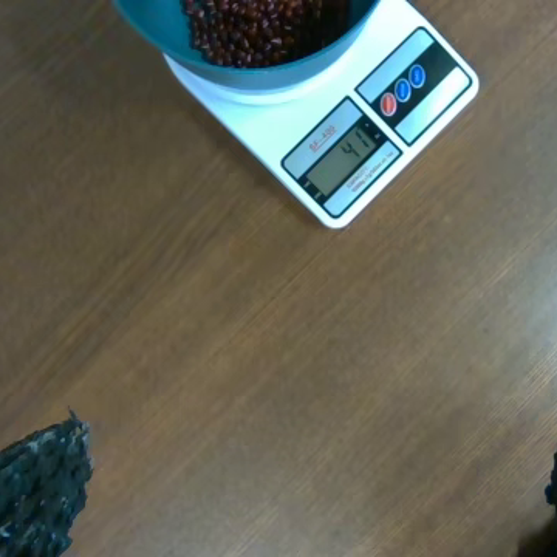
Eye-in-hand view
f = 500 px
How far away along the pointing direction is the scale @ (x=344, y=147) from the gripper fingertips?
0.283 m.
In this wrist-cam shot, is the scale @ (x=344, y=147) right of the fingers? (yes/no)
Yes.
